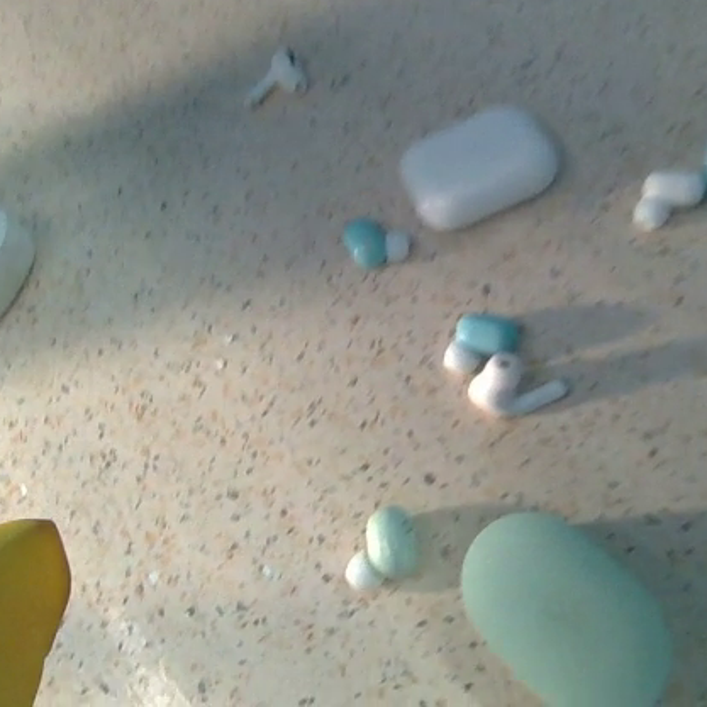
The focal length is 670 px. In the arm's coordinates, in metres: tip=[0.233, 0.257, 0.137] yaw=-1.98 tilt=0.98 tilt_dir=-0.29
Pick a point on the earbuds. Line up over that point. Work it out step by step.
Earbuds: at (501, 385)
Spot straight below the gripper: (463, 615)
Gap right in the image ≈ 0.016 m
Gap up in the image ≈ 0.069 m
Image right, in the arm's axes = (cos(yaw), sin(yaw)) = (cos(-1.98), sin(-1.98)) = (-0.398, -0.917)
Image up, in the arm's axes = (-sin(yaw), cos(yaw)) = (0.917, -0.398)
Move = gap right * image right + gap up * image up = 0.016 * (-0.398, -0.917) + 0.069 * (0.917, -0.398) = (0.057, -0.042) m
Target = tip + move = (0.233, 0.257) + (0.057, -0.042) = (0.290, 0.215) m
Distance to move = sqrt(0.057^2 + (-0.042)^2) = 0.071 m
Lined up to begin with (within 0.02 m)? 0.071 >= 0.02, so no
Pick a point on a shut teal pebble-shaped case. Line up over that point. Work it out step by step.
Shut teal pebble-shaped case: at (567, 614)
Spot straight below the gripper: (463, 615)
Gap right in the image ≈ 0.028 m
Gap up in the image ≈ -0.001 m
Image right, in the arm's axes = (cos(yaw), sin(yaw)) = (cos(-1.98), sin(-1.98)) = (-0.398, -0.917)
Image up, in the arm's axes = (-sin(yaw), cos(yaw)) = (0.917, -0.398)
Move = gap right * image right + gap up * image up = 0.028 * (-0.398, -0.917) + (-0.001) * (0.917, -0.398) = (-0.012, -0.025) m
Target = tip + move = (0.233, 0.257) + (-0.012, -0.025) = (0.221, 0.232) m
Distance to move = sqrt((-0.012)^2 + (-0.025)^2) = 0.028 m
Lined up to begin with (within 0.02 m)? 0.028 >= 0.02, so no
